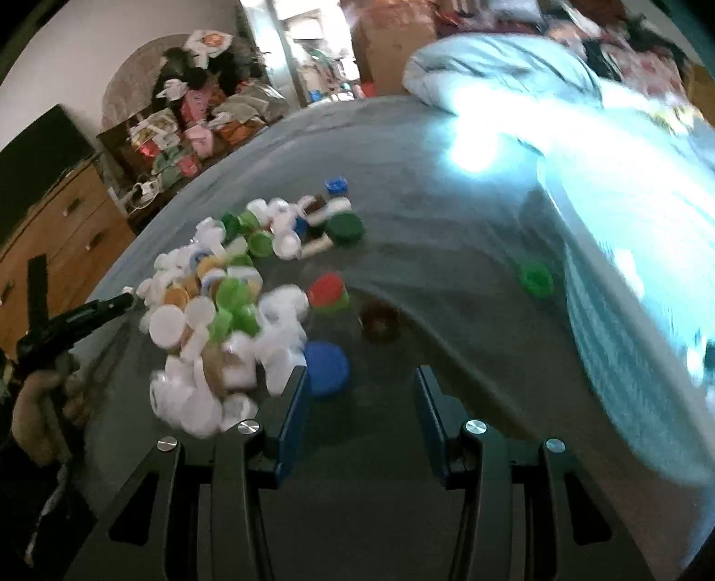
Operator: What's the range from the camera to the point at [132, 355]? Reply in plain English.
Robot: Maybe 23.5 centimeters.
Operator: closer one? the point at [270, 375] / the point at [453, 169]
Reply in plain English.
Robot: The point at [270, 375] is nearer.
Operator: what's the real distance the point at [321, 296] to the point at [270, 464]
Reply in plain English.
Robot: I'd say 16.4 centimeters.
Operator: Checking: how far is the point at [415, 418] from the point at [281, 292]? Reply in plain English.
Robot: About 14.4 centimeters, straight-line.
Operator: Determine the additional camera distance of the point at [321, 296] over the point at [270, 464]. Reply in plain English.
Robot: The point at [321, 296] is farther by 15.8 centimeters.
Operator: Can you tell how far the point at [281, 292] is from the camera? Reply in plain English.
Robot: It's about 22.8 centimeters away.
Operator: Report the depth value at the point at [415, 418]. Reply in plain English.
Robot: Maybe 15.8 centimeters.
